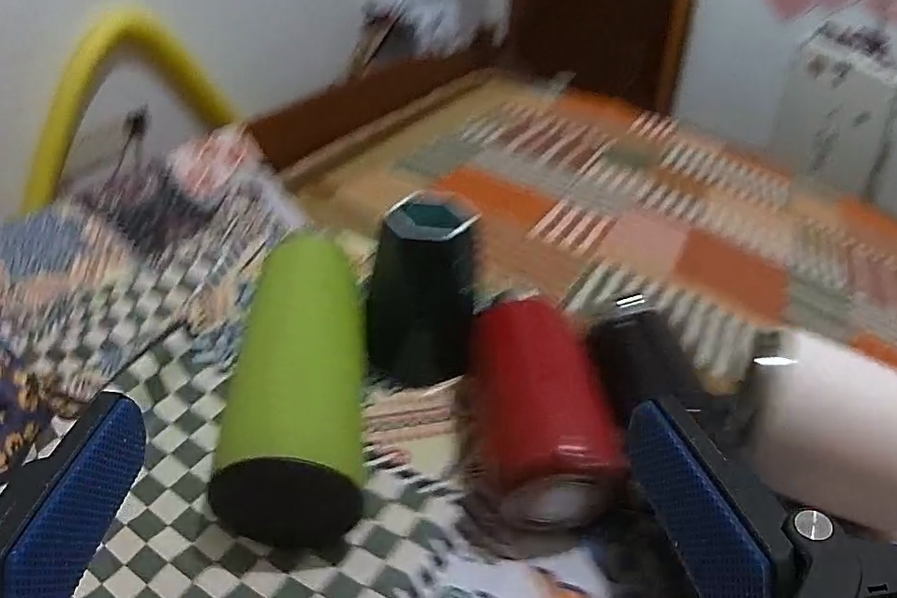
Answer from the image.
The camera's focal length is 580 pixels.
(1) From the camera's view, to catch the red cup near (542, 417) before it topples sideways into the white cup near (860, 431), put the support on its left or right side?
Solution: right
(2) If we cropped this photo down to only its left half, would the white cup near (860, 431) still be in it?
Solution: no
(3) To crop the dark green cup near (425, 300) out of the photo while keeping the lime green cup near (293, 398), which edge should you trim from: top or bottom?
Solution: top
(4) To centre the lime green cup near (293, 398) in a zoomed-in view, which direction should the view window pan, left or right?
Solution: left
